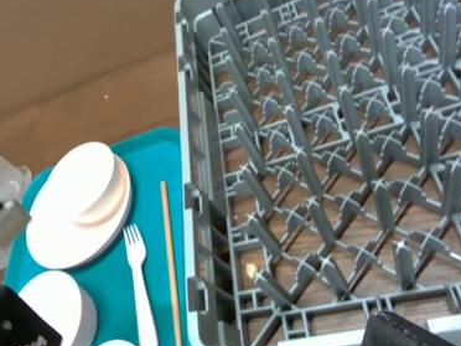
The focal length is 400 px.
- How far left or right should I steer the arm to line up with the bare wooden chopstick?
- 0.5 in to the left
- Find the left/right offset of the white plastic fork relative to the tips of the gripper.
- 2.0 in to the left
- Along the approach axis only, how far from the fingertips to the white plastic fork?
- 13.9 in
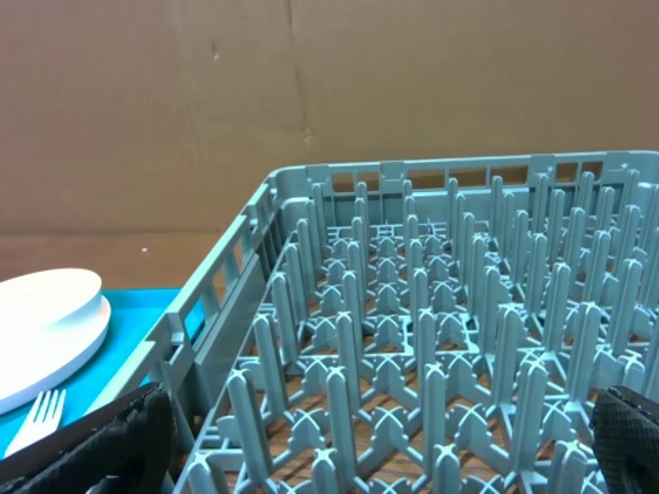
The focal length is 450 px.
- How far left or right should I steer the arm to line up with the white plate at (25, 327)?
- 11.6 in to the left
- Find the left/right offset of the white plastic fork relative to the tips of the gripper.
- 9.8 in to the left
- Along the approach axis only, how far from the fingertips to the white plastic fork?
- 6.4 in
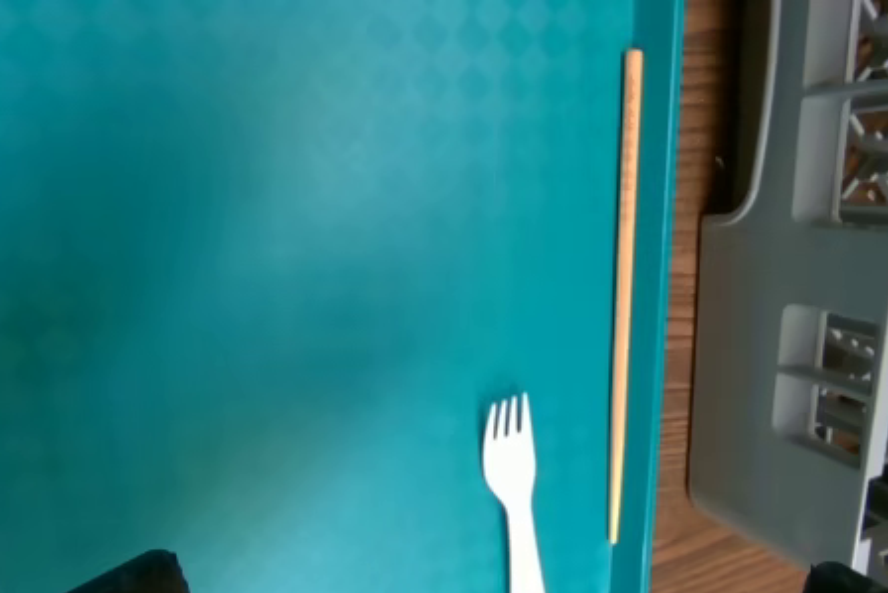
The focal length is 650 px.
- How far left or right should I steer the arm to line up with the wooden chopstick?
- 2.4 in to the right
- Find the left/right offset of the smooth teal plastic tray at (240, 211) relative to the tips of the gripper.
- 3.7 in to the left
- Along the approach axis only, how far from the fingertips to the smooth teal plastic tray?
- 6.6 in
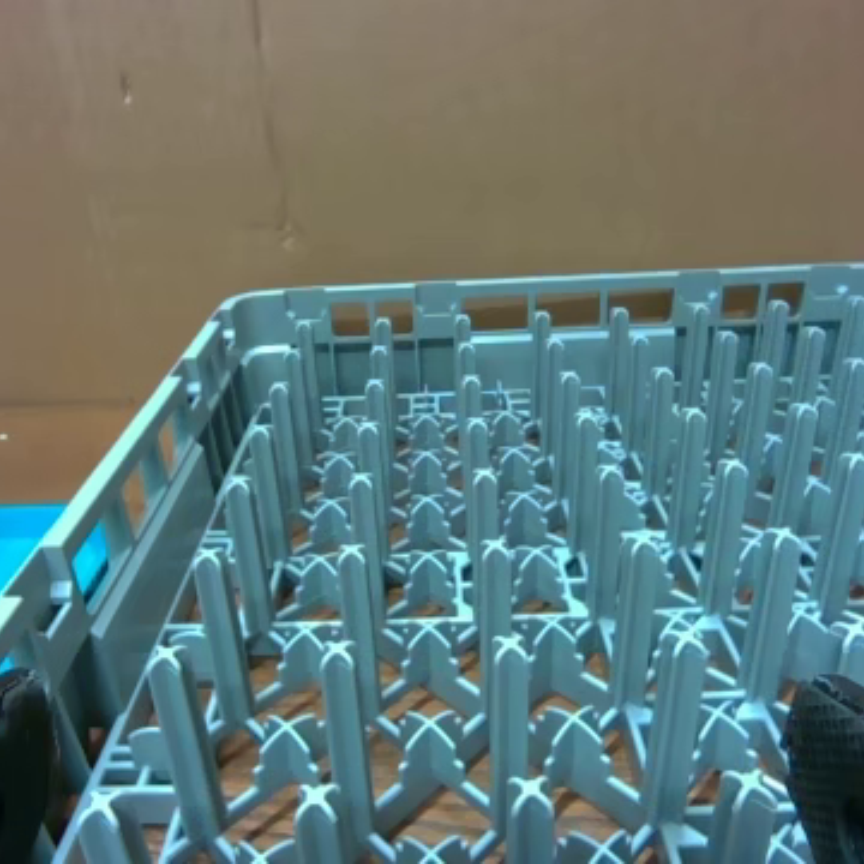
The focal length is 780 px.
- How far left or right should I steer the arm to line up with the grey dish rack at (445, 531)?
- 0.5 in to the right
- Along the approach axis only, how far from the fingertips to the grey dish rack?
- 11.5 in
